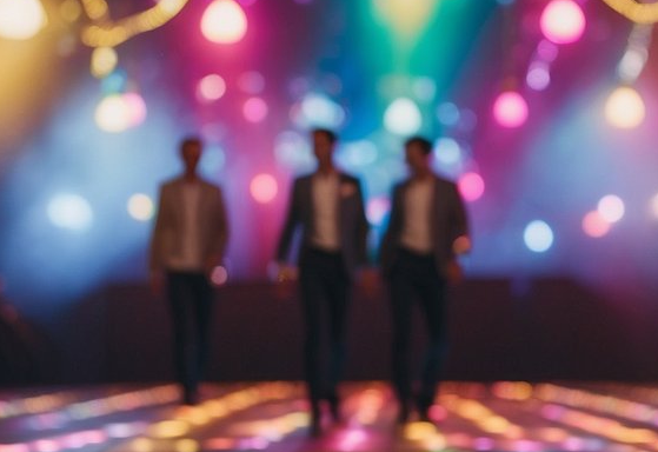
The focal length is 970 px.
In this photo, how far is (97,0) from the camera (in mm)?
13376

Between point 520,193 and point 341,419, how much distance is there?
1321 cm

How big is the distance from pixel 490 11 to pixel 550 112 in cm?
218

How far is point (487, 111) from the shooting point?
18.2 meters

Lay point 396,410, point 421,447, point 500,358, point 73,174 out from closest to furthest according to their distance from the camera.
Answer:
point 421,447
point 396,410
point 500,358
point 73,174

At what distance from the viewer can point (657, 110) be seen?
50.6 ft

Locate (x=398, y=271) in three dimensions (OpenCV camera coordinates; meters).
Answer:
(0.39, 0.25, 5.34)

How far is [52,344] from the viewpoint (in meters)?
13.3

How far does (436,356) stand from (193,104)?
12.6m

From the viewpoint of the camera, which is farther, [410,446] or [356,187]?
[356,187]

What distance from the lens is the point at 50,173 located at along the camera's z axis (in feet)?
48.6

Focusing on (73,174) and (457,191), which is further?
(73,174)

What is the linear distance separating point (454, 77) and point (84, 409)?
1221 centimetres

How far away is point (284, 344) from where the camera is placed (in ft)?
43.0

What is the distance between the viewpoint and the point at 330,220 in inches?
203

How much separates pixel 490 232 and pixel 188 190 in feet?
42.8

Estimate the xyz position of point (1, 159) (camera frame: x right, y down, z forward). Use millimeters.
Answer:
(-4441, -890, 13434)

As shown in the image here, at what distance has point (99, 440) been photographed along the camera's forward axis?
4430 millimetres

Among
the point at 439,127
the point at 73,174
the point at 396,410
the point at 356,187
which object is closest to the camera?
the point at 356,187

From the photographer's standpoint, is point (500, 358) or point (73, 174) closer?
point (500, 358)

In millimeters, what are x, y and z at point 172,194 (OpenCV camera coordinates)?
(-1030, -201, 6462)

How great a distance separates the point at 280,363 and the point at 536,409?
20.6 ft

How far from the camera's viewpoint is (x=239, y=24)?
7.21m
